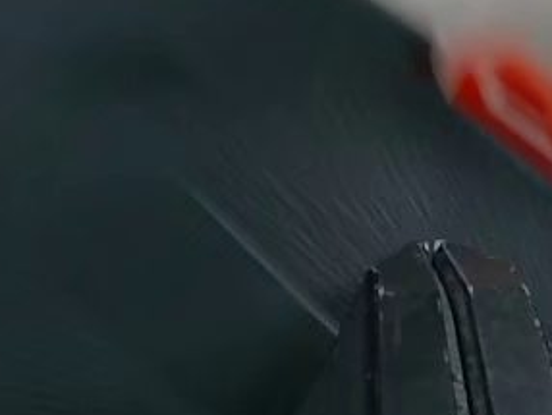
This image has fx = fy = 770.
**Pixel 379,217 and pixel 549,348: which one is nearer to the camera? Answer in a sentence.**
From the camera's viewpoint, the closer of pixel 379,217 and pixel 549,348 is pixel 549,348.

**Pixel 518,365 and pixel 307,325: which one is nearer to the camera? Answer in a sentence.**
From the camera's viewpoint, the closer of pixel 518,365 and pixel 307,325 is pixel 518,365.

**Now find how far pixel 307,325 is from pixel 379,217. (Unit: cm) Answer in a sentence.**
The segment joining pixel 379,217 and pixel 307,325 has a length of 2.4 centimeters.

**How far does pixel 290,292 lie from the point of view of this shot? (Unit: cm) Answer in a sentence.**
From the look of it, pixel 290,292 is 11.0 centimeters from the camera.

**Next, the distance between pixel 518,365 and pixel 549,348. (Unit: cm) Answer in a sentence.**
The Euclidean distance from pixel 518,365 to pixel 549,348 measures 0.4 centimeters.

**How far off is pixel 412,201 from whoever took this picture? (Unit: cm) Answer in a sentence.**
The z-distance from the camera to pixel 412,201 is 12.3 centimeters.

